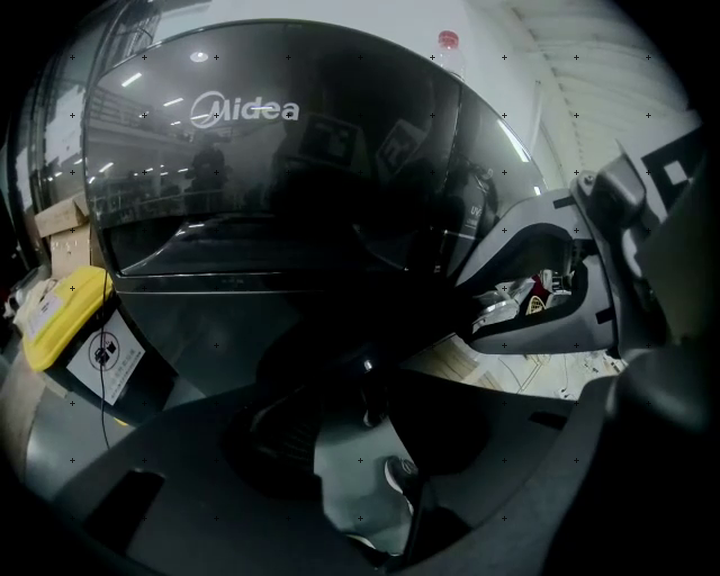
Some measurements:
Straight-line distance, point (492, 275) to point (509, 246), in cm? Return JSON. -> {"value_cm": 2.3}
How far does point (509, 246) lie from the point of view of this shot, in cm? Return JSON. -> {"value_cm": 9.0}
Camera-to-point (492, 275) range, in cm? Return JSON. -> {"value_cm": 10.1}
